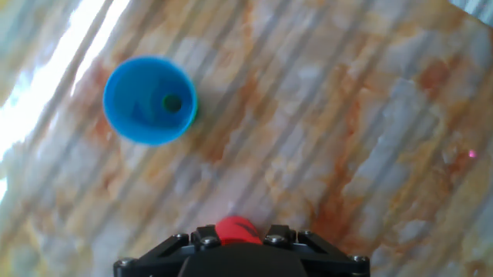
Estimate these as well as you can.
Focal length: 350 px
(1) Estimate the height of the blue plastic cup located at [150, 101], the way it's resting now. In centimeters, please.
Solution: 10 cm.
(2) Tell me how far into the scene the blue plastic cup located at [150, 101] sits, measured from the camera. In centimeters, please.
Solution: 38 cm.
